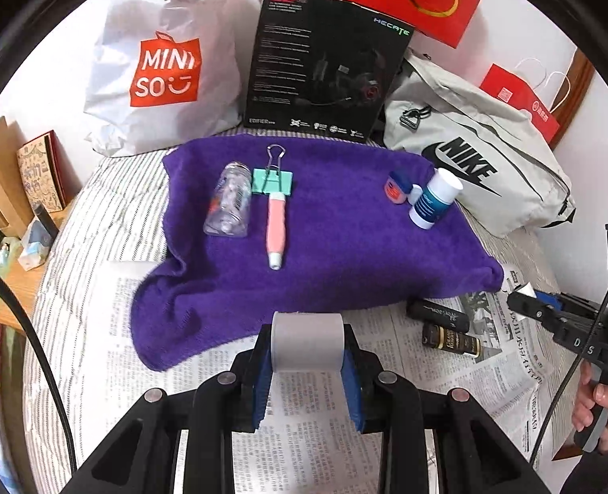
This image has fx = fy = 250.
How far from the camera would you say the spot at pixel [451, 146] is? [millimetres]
about 310 millimetres
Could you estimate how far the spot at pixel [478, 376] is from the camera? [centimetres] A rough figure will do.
about 18 centimetres
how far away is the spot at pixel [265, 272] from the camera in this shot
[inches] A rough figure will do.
about 8 inches
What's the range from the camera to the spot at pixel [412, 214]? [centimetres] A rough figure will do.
about 29 centimetres
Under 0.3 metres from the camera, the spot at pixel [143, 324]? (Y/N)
Y
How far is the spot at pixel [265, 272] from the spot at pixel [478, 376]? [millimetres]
about 242 millimetres
